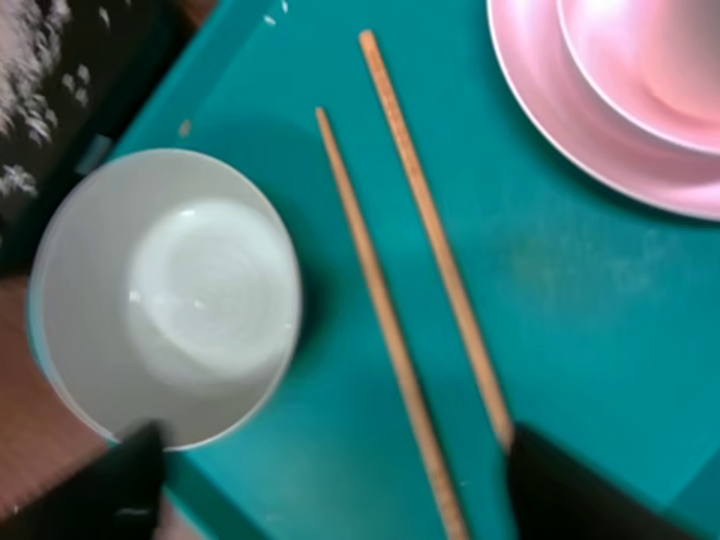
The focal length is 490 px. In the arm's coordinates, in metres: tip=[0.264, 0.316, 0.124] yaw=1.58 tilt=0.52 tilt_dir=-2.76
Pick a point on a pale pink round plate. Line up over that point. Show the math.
Pale pink round plate: pixel (707, 186)
Where the gripper would land: (393, 362)
Offset right in the picture ≈ 0.122 m
Offset up in the picture ≈ 0.072 m
Picture right, in the arm's axes = (cos(yaw), sin(yaw)) = (cos(1.58), sin(1.58)) = (-0.009, 1.000)
Picture up, in the arm's axes = (-sin(yaw), cos(yaw)) = (-1.000, -0.009)
Move = offset right · picture right + offset up · picture up = 0.122 · (-0.009, 1.000) + 0.072 · (-1.000, -0.009) = (-0.073, 0.121) m
Goal = tip + move = (0.264, 0.316) + (-0.073, 0.121) = (0.191, 0.437) m
Distance to move = √((-0.073)² + 0.121²) = 0.141 m
Lined up before the move (within 0.02 m)? 0.141 ≥ 0.02, so no
